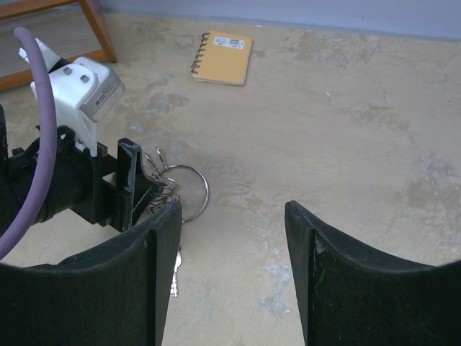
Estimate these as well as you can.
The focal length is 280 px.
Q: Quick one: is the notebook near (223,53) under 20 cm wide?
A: yes
